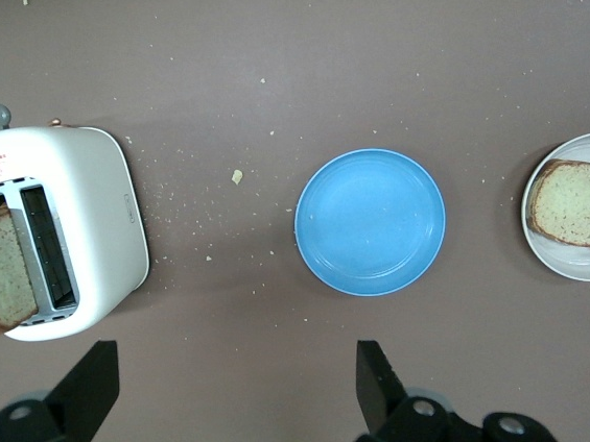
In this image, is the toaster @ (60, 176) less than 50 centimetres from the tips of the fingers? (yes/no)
Yes
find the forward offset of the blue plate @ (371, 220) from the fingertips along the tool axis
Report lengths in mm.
Still 387 millimetres.
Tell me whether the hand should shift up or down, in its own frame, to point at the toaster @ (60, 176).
In the gripper's own frame, the vertical direction toward the toaster @ (60, 176) is up.
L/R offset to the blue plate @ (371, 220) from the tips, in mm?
Roughly 155 millimetres right for the blue plate @ (371, 220).
